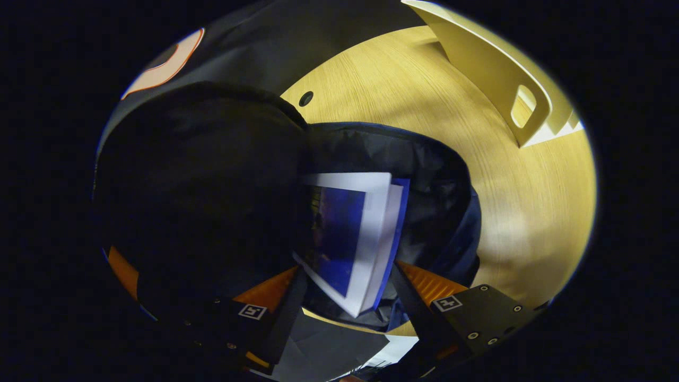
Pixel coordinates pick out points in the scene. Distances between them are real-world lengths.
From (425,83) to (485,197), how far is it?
0.760ft

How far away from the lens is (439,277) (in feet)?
0.323

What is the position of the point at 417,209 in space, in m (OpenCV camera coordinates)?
(0.100, 0.021, 0.206)

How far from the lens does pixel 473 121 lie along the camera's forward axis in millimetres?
165

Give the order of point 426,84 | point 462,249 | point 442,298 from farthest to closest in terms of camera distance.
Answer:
point 426,84 → point 462,249 → point 442,298

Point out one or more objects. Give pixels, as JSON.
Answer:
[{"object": "upright blue-and-white book", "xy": [353, 239]}]

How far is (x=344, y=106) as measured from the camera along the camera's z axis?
1.013 ft

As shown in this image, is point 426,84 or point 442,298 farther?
point 426,84

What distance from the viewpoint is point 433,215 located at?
0.633 ft

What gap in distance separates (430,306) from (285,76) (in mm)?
620

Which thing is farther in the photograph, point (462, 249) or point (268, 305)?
point (462, 249)

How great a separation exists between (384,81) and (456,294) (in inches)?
14.49

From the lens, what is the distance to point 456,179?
0.563ft

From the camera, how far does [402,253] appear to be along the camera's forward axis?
0.214 metres

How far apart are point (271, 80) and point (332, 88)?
9.02 inches

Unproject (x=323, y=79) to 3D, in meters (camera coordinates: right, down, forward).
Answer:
(-0.046, -0.352, 0.352)

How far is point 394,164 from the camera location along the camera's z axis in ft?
0.696

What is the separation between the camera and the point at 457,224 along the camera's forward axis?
168mm
